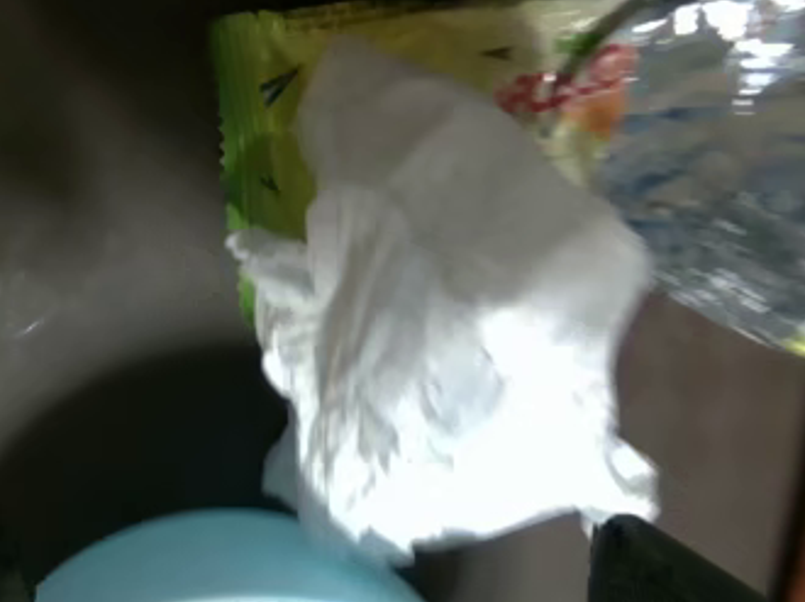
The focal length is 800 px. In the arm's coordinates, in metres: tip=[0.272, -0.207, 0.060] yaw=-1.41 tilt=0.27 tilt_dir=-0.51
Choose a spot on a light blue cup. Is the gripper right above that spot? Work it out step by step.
Light blue cup: at (213, 556)
Going straight down, the gripper lands at: (243, 372)
Error right in the image ~ -0.009 m
Error up in the image ~ -0.022 m
Image right, in the arm's axes = (cos(yaw), sin(yaw)) = (cos(-1.41), sin(-1.41)) = (0.160, -0.987)
Image up, in the arm's axes = (-sin(yaw), cos(yaw)) = (0.987, 0.160)
Move = error right * image right + error up * image up = -0.009 * (0.160, -0.987) + (-0.022) * (0.987, 0.160) = (-0.023, 0.005) m
Target = tip + move = (0.272, -0.207) + (-0.023, 0.005) = (0.249, -0.202) m
Length of the move = sqrt((-0.023)**2 + 0.005**2) = 0.024 m
Lined up (within 0.02 m)? 0.024 >= 0.02, so no
